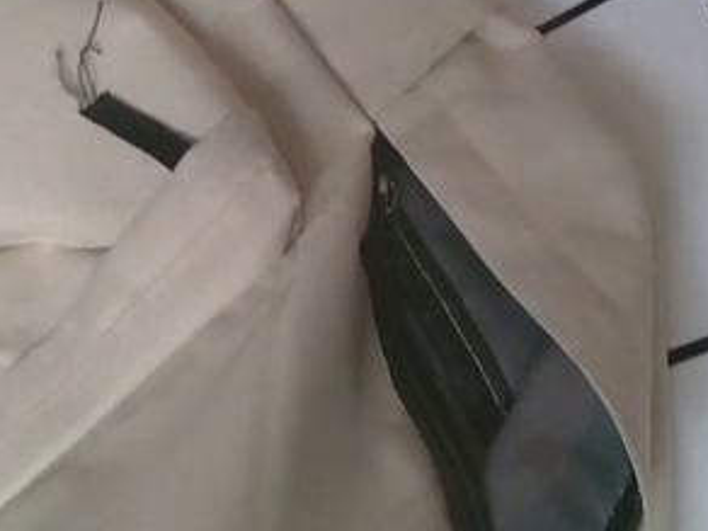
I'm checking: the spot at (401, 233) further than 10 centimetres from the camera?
Yep

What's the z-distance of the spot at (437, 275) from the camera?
26.1 centimetres

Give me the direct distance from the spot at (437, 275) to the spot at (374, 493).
6.3 centimetres

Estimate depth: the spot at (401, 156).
27.1 centimetres

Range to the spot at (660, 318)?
23.9 centimetres

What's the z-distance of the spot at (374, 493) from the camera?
22.7 centimetres

